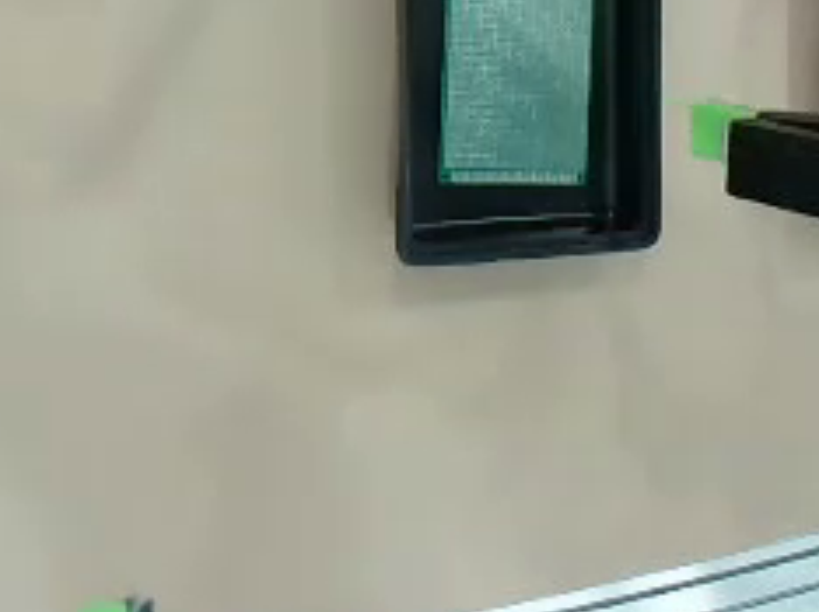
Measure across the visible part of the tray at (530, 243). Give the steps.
Physical size ≈ 12.9 cm
Opposite edges: (400, 57), (659, 57)
Size in the image = 659 - 400 = 259 px
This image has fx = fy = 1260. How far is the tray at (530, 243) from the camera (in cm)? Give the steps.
Depth = focal length × physical size / size in the image = 1260 × 12.9 / 259 = 62.8 cm
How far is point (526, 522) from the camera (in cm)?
65.5
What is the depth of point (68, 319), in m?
0.545
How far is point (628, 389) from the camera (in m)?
0.668
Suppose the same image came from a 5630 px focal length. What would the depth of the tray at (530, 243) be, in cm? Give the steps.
Depth = focal length × physical size / size in the image = 5630 × 12.9 / 259 = 280.4 cm
